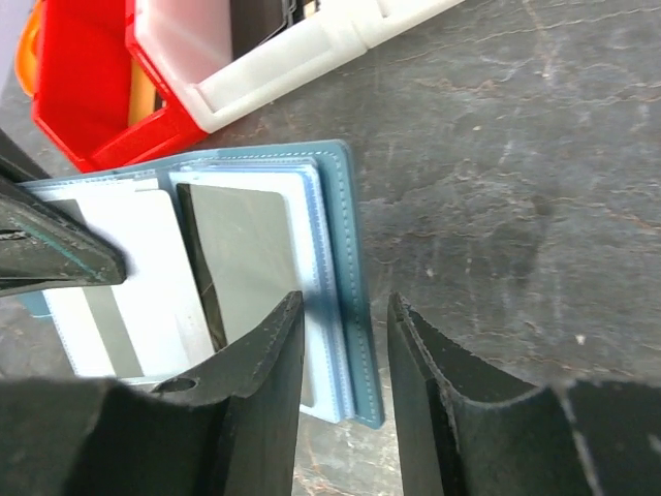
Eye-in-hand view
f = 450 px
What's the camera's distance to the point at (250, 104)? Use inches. 10.7 in
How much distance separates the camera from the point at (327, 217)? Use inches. 5.4 in
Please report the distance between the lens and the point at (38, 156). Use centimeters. 49.8 cm
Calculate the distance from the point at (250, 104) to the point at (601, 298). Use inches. 8.4 in
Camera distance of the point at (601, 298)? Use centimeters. 17.6 cm
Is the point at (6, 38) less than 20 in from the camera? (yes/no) no
